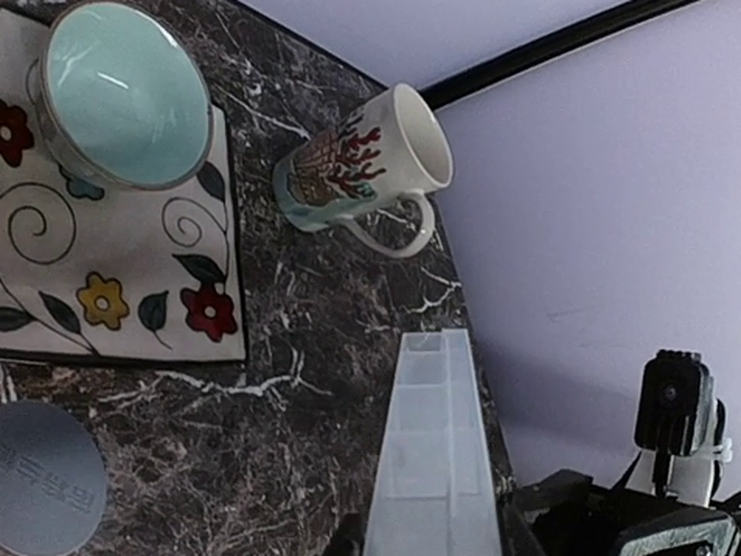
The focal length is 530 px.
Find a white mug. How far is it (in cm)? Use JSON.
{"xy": [387, 156], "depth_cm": 40.1}
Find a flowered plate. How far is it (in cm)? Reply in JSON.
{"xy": [69, 269], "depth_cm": 25.0}
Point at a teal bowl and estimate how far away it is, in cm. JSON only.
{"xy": [125, 106], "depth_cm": 28.3}
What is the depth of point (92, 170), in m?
0.224
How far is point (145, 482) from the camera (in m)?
0.258
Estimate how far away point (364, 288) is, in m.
0.540
